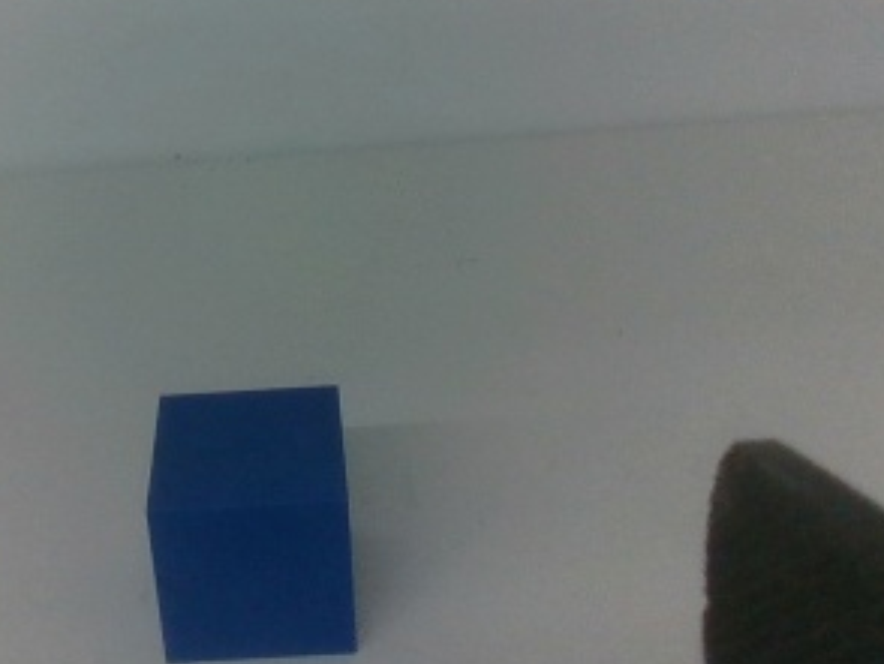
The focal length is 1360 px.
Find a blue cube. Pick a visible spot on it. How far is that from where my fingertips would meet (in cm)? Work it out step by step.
Where the fingertips would meet: at (293, 562), depth: about 11.9 cm
Blue cube: at (245, 467), depth: about 35.0 cm
Ahead = object depth - fingertip depth = 35.0 - 11.9 = 23.1 cm
Right of the fingertips: about -0.5 cm
Down from the fingertips: about 3.6 cm
Distance = sqrt(ahead^2 + right^2 + down^2) = sqrt(23.1^2 + (-0.5)^2 + 3.6^2) = 23.4 cm
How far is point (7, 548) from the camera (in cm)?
40.5
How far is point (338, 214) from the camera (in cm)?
57.8
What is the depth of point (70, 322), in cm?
51.8
